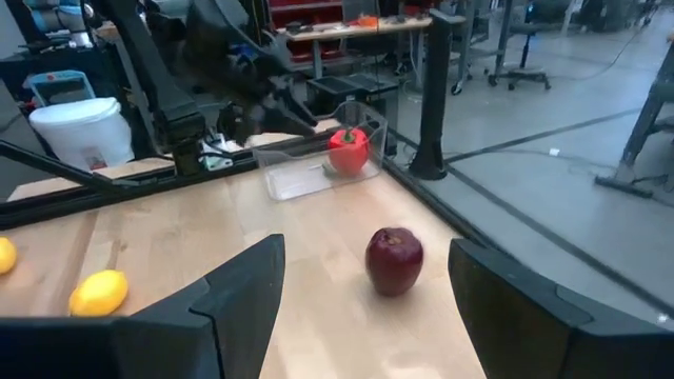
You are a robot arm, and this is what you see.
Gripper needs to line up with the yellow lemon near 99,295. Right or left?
Left
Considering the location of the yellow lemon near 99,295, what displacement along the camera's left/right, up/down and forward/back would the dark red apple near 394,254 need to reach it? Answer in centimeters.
35.0cm to the left, 5.3cm down, 1.9cm forward
